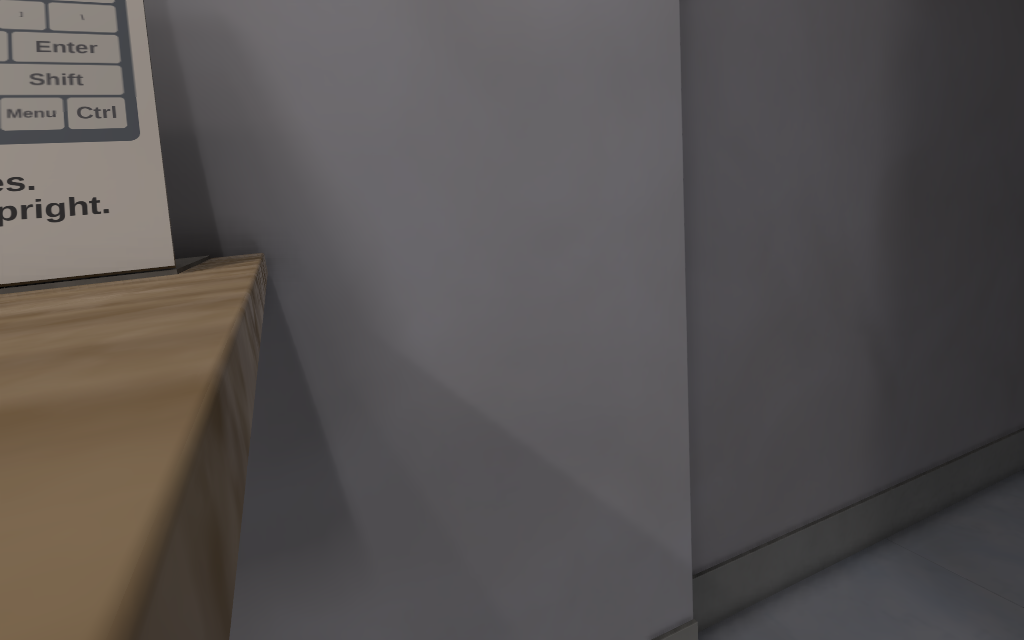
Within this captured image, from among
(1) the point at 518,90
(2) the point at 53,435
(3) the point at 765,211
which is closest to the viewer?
(2) the point at 53,435

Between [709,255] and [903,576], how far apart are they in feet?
2.597

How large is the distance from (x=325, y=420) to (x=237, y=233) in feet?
0.699

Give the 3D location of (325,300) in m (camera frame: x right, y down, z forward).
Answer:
(-0.197, -0.021, 0.560)

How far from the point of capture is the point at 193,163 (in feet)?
1.620

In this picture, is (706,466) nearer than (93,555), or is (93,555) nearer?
(93,555)

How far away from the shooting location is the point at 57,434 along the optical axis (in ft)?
0.201

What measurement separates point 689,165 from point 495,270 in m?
0.380

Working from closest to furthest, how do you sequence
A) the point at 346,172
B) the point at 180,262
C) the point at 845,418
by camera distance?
the point at 180,262 → the point at 346,172 → the point at 845,418

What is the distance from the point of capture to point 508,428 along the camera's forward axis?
673mm

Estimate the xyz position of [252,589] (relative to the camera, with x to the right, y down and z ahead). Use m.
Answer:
(-0.281, 0.292, 0.575)

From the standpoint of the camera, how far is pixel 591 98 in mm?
650

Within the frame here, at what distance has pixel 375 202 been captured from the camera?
565 mm

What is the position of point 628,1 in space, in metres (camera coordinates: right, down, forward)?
(0.143, -0.390, 0.650)

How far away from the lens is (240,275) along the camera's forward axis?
0.266 metres

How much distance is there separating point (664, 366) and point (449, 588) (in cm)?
41.4

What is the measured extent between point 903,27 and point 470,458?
3.499 ft

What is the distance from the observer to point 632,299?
0.721 meters

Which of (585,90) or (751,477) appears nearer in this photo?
(585,90)

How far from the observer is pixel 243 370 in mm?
118

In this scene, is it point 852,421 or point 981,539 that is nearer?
point 852,421

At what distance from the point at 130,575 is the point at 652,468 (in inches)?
31.84

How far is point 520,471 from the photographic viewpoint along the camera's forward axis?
27.18 inches
